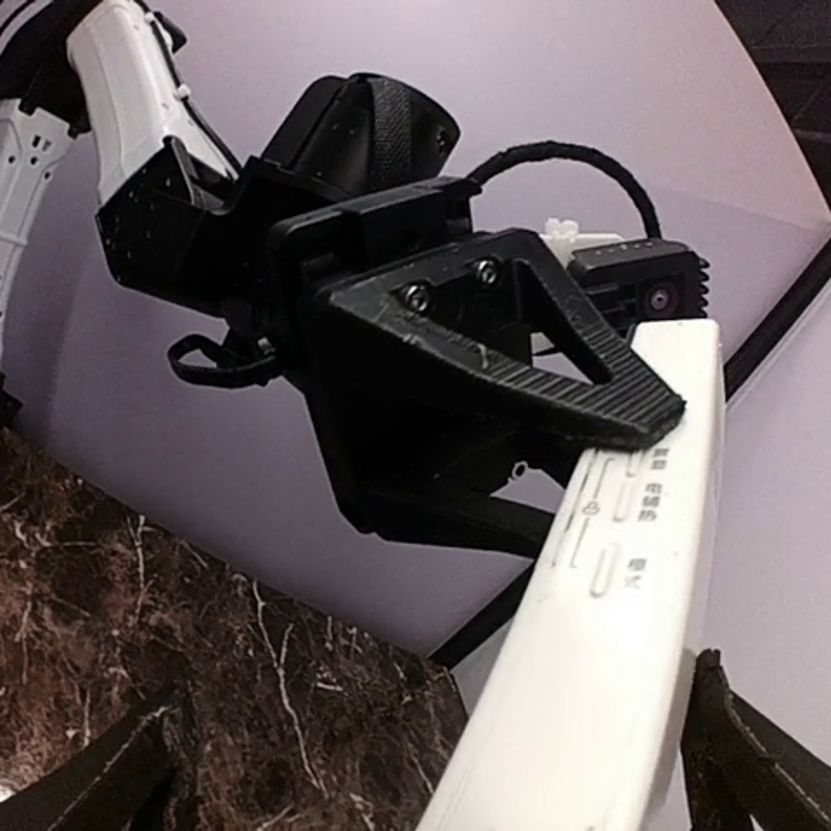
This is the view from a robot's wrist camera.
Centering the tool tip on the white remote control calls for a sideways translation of 1.5 centimeters to the right.
